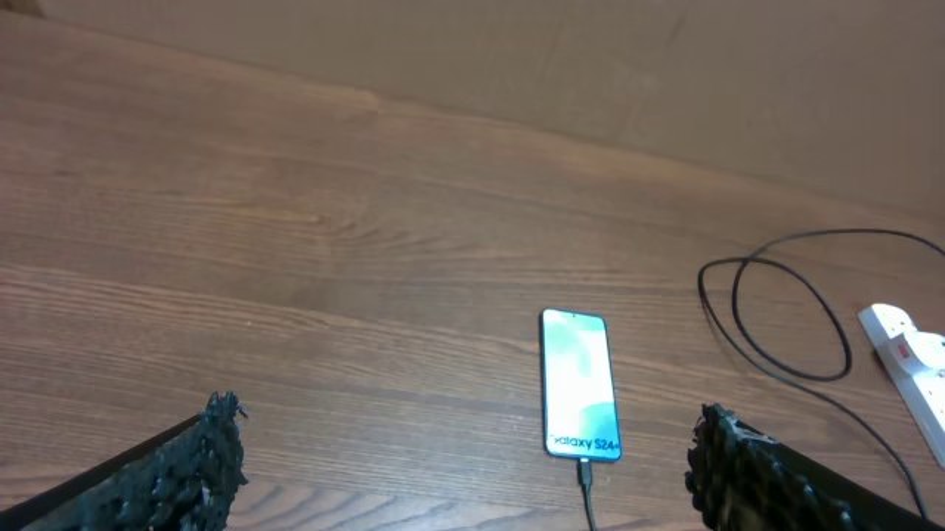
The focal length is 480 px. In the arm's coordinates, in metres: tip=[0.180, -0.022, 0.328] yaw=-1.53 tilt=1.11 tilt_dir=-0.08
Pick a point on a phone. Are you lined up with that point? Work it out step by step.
Phone: at (582, 421)
Spot straight below the gripper: below the picture
Error right in the picture ~ 0.196 m
Error up in the picture ~ 0.129 m
Picture right, in the arm's axes = (cos(yaw), sin(yaw)) = (cos(-1.53), sin(-1.53)) = (0.041, -0.999)
Picture up, in the arm's axes = (-sin(yaw), cos(yaw)) = (0.999, 0.041)
Move = error right * picture right + error up * picture up = 0.196 * (0.041, -0.999) + 0.129 * (0.999, 0.041) = (0.137, -0.191) m
Target = tip + move = (0.180, -0.022) + (0.137, -0.191) = (0.317, -0.213) m
Length of the move = sqrt(0.137**2 + (-0.191)**2) = 0.235 m
Lined up (within 0.02 m)? 0.235 >= 0.02, so no
